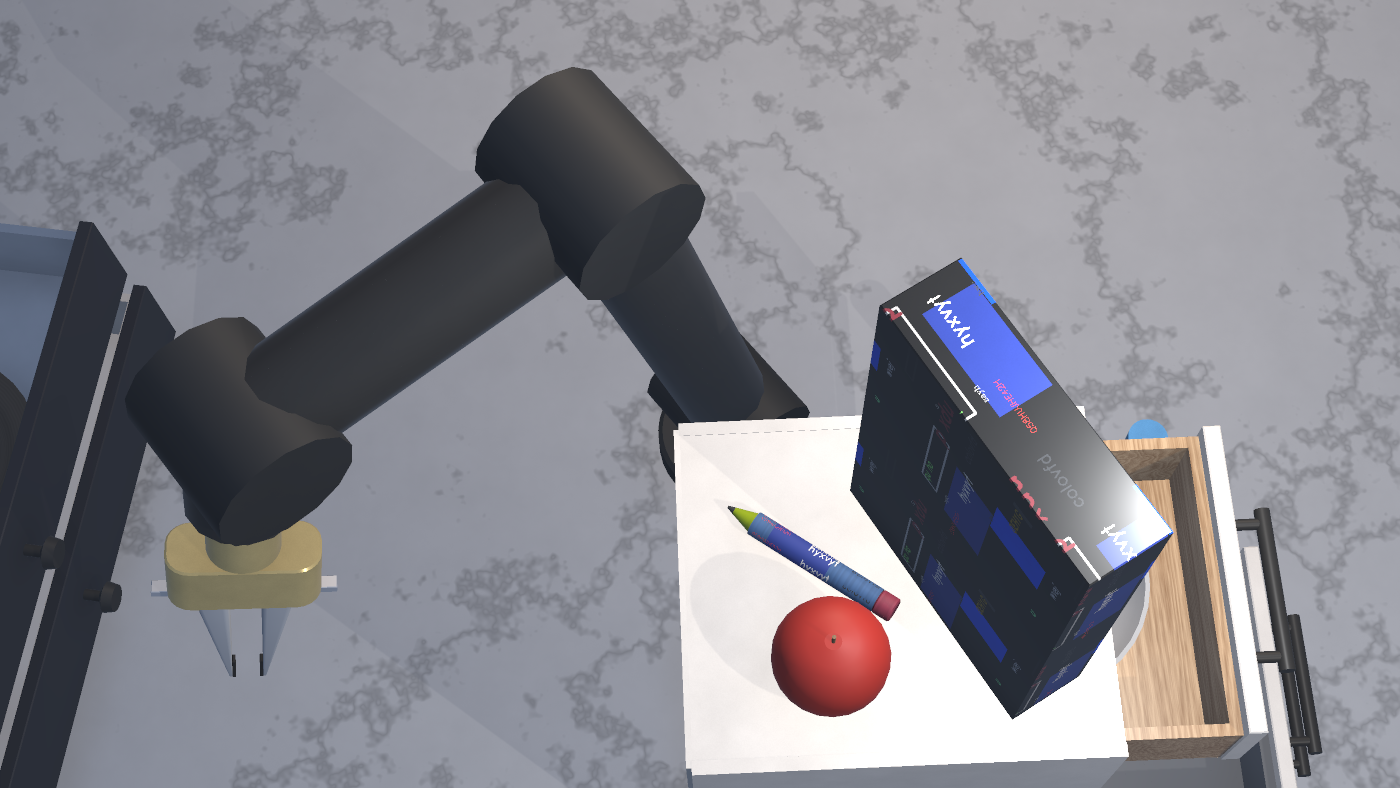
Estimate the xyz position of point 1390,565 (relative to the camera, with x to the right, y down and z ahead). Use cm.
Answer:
(62.2, 15.4, 171.5)

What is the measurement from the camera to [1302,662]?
153.3 cm

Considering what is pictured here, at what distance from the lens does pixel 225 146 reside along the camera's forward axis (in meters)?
1.91

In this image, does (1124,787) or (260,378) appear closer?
(260,378)

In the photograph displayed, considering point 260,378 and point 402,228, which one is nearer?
point 260,378

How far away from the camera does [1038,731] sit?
1196mm

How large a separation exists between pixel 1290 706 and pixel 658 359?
2.081ft

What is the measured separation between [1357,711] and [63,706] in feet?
3.68

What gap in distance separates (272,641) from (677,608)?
1.481 feet

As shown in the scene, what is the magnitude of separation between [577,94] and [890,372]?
10.64 inches

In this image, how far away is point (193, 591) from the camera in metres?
1.28

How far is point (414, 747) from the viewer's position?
166.7 cm

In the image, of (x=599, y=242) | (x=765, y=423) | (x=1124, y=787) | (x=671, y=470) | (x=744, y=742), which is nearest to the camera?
(x=599, y=242)

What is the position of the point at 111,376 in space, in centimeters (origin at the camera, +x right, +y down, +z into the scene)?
(-52.0, -1.5, 168.2)

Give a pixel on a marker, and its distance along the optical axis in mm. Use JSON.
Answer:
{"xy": [818, 563], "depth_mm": 1225}

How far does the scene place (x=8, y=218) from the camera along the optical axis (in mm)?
1879

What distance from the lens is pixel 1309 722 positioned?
151.5 cm

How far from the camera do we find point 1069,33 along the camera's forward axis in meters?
1.94
